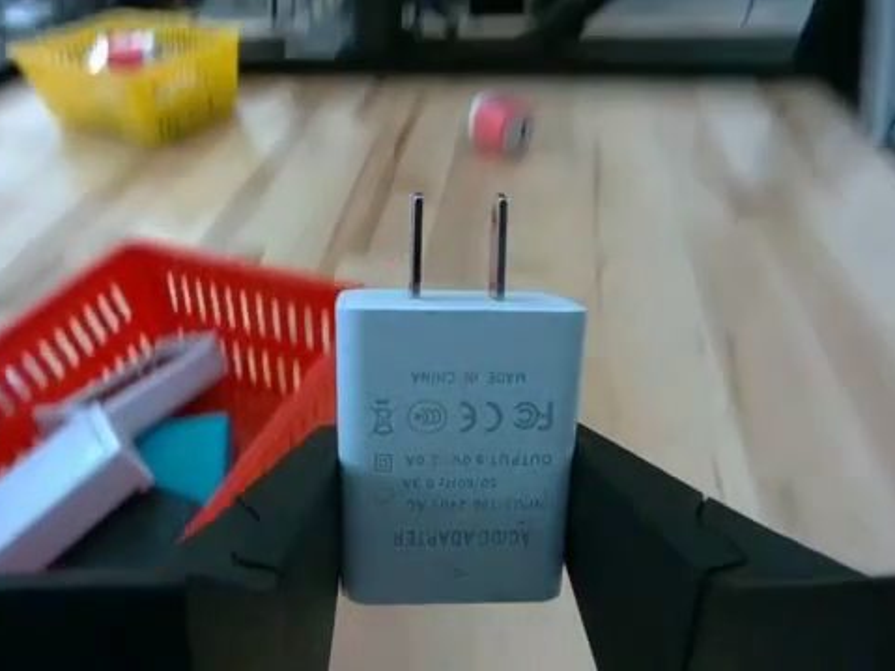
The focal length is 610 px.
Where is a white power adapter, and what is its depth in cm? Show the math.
Location: (458, 359)
Edge pixels: (339, 399), (576, 399)
Apparent span = 576 - 339 = 237 px
Physical span ≈ 3.4 cm
Depth = focal length × physical span / apparent span = 610 × 3.4 / 237 = 8.8 cm
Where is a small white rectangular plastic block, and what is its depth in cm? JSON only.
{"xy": [43, 503], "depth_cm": 15.8}
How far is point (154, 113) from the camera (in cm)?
43.4
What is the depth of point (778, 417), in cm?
22.7
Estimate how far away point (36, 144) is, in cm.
45.8
